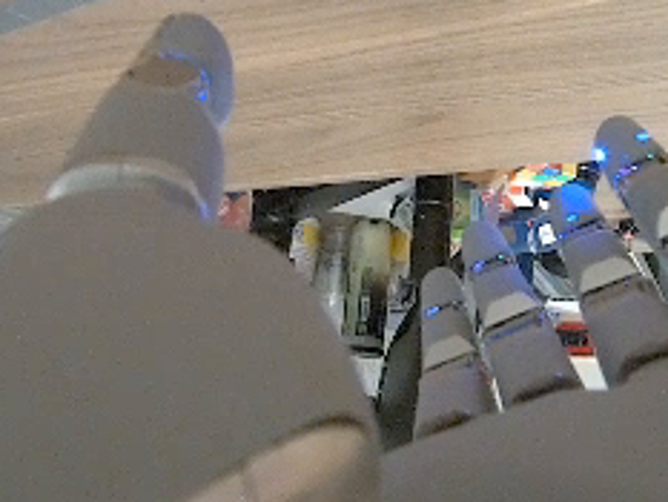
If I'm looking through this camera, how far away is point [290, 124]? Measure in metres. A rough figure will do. It's 0.48 metres away.
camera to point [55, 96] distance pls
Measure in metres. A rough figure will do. About 0.50 metres from the camera.
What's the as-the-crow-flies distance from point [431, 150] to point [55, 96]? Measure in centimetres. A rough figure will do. The distance is about 29 centimetres.
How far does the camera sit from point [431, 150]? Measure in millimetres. I'd estimate 492 millimetres.
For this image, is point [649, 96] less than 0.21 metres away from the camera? Nope
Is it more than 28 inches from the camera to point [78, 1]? Nope
